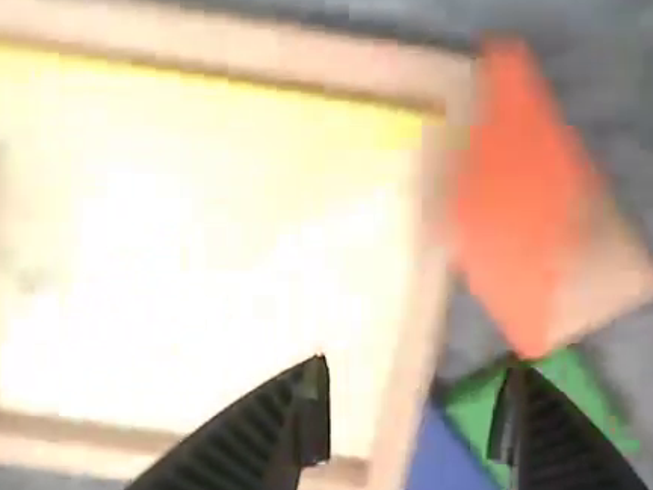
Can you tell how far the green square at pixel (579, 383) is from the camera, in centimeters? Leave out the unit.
16.5
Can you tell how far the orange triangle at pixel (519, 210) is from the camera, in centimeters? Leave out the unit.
15.0
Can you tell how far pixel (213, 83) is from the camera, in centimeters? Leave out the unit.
14.7
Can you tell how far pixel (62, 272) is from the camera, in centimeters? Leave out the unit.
17.4
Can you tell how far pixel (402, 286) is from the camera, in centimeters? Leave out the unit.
16.4
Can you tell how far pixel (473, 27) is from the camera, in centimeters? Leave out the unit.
14.5
